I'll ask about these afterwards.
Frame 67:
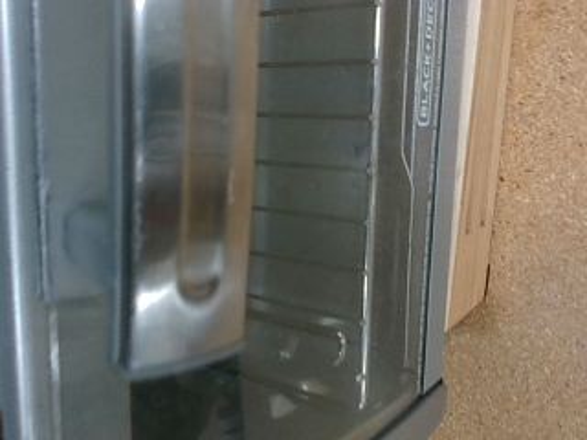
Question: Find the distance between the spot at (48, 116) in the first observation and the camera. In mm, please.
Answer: 110 millimetres.

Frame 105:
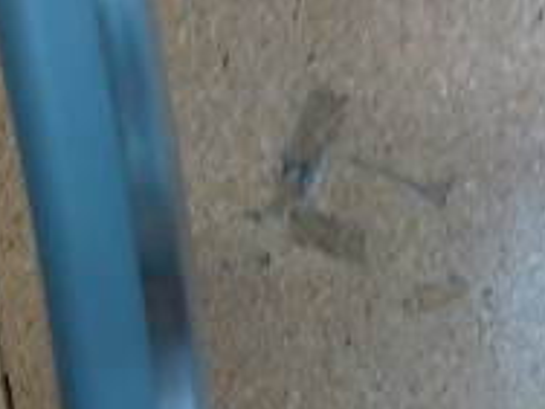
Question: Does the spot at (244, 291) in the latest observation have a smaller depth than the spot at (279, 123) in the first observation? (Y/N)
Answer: N.

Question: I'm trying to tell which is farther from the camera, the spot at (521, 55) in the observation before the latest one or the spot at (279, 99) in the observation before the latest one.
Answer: The spot at (521, 55) in the observation before the latest one.

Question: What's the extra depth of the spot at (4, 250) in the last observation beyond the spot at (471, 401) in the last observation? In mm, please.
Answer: 38 millimetres.

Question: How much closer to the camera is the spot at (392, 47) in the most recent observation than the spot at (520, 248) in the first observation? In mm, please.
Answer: 66 millimetres.

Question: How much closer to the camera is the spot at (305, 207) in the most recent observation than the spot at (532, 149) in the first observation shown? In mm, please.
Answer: 38 millimetres.

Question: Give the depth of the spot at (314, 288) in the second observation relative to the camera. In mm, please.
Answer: 257 millimetres.

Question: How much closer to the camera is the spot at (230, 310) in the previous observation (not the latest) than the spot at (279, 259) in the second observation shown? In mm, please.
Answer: 169 millimetres.

